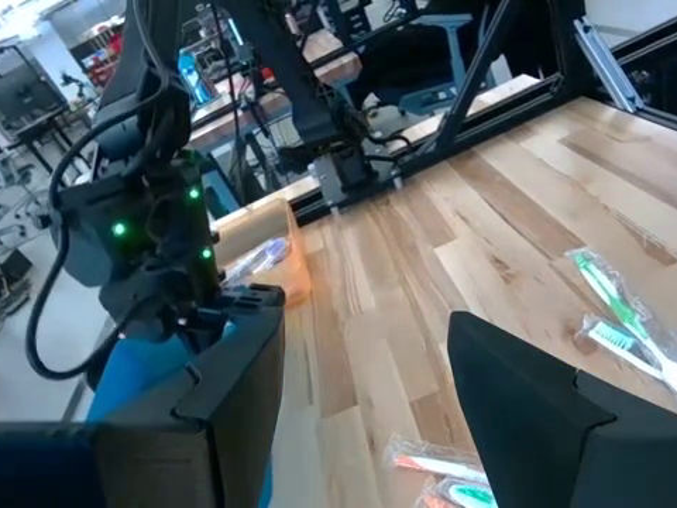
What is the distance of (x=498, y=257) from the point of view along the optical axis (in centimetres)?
49.5

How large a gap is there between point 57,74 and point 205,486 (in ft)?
19.649

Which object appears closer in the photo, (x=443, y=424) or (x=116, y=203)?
(x=116, y=203)

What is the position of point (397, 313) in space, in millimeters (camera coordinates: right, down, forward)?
(63, 64, 491)

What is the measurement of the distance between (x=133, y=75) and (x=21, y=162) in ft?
18.502

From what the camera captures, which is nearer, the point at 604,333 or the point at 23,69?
the point at 604,333

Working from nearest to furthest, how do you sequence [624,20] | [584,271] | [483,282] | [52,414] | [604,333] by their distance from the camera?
[604,333] < [584,271] < [483,282] < [52,414] < [624,20]

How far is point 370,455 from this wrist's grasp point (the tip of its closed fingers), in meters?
0.302

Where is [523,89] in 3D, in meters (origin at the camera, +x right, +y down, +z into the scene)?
(0.303, -0.268, 0.748)

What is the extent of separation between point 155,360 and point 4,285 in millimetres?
3933

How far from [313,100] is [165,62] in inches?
10.41

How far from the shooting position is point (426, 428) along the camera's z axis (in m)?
0.370

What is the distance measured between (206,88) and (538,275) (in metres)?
2.026

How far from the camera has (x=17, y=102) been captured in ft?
15.559

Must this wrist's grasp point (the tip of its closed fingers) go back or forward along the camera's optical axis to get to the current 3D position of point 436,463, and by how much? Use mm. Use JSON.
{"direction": "forward", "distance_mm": 234}

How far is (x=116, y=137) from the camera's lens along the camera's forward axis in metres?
0.371

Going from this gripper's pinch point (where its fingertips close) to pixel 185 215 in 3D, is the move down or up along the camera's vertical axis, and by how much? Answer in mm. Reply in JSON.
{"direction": "up", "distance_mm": 53}

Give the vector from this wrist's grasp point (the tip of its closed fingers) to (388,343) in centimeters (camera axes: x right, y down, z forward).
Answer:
(4.2, 7.1, 35.4)

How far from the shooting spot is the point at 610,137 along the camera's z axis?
585 mm

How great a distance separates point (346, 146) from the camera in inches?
27.43

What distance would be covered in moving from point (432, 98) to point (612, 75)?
1129 millimetres

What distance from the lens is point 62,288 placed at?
3565 mm

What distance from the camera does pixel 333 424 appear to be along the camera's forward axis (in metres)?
0.413

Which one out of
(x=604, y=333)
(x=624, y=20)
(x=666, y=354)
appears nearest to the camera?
(x=666, y=354)

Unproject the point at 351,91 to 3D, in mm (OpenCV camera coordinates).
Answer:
(49, -606, 1705)

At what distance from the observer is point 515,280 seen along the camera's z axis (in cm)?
45.9

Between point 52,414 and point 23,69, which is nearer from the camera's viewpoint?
point 52,414
